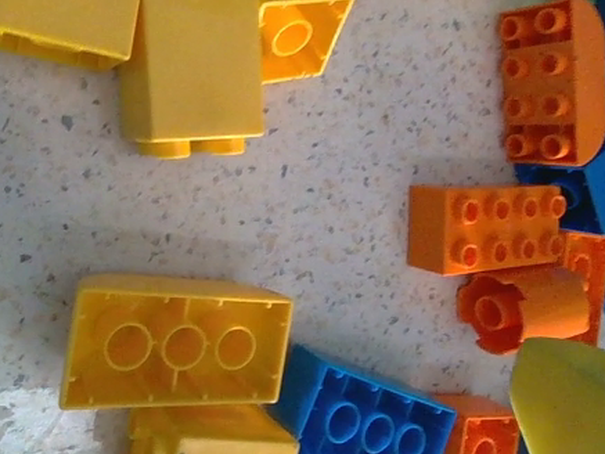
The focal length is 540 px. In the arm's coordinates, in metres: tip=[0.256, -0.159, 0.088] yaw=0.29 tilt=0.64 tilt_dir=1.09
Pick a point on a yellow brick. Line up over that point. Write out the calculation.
Yellow brick: pixel (176, 342)
Spot straight below the gripper: (143, 285)
Offset right in the image ~ 0.009 m
Offset up in the image ~ -0.017 m
Image right, in the arm's axes = (cos(yaw), sin(yaw)) = (cos(0.29), sin(0.29)) = (0.958, 0.286)
Image up, in the arm's axes = (-sin(yaw), cos(yaw)) = (-0.286, 0.958)
Move = offset right * image right + offset up * image up = 0.009 * (0.958, 0.286) + (-0.017) * (-0.286, 0.958) = (0.013, -0.014) m
New position = tip + move = (0.256, -0.159) + (0.013, -0.014) = (0.269, -0.173) m
Length of the move = sqrt(0.013**2 + (-0.014)**2) = 0.019 m
Lined up before moving (within 0.02 m)? 0.019 < 0.02, so yes
